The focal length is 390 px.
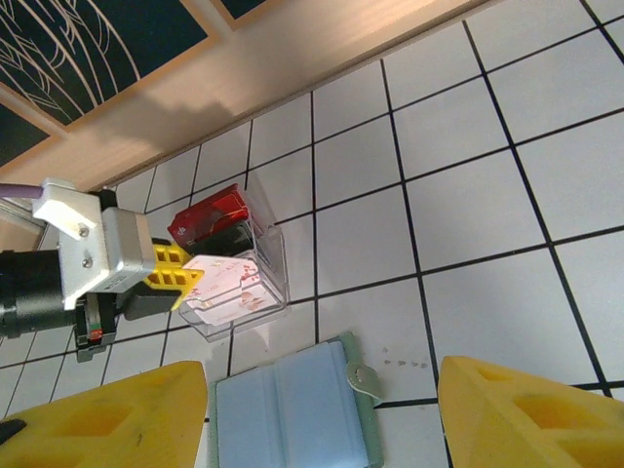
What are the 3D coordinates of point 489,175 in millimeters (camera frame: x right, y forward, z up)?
(156, 335, 54)

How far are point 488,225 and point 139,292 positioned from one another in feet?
0.909

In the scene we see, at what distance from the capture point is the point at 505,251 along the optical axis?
0.984ft

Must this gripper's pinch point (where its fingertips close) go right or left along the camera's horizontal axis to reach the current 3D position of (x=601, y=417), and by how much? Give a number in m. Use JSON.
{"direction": "right", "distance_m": 0.045}

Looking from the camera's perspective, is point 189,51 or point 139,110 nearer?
point 189,51

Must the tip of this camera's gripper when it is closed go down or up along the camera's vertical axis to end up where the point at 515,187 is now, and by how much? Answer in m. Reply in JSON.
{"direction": "up", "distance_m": 0.076}

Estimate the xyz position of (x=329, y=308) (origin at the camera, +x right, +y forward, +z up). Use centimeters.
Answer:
(1.6, 35.6, -6.5)

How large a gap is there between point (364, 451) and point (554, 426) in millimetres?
237

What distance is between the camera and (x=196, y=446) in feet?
0.289

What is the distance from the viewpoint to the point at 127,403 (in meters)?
0.071

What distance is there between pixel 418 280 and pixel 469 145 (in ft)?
0.458

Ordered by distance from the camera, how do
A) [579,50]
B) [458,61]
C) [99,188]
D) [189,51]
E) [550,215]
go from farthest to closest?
[99,188] > [189,51] > [458,61] > [579,50] > [550,215]

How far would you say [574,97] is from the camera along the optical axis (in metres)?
0.328

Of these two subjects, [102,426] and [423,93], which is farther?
[423,93]

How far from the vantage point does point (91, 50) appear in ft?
1.683

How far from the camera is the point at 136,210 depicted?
610 mm

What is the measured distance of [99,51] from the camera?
20.25 inches

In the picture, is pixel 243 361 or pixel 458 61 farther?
pixel 458 61

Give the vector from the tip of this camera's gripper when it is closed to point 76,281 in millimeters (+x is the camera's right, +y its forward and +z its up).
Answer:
(-148, 144, 8)

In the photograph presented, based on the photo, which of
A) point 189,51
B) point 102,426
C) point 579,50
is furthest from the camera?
point 189,51

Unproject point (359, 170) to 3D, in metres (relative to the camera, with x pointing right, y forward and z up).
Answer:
(0.051, 0.414, 0.073)

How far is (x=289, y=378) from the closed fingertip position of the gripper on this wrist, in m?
0.253

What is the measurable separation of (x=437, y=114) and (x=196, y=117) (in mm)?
382

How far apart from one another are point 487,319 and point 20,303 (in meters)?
0.320

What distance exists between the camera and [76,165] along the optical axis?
699 mm

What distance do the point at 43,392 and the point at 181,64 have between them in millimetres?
486

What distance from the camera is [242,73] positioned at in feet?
1.779
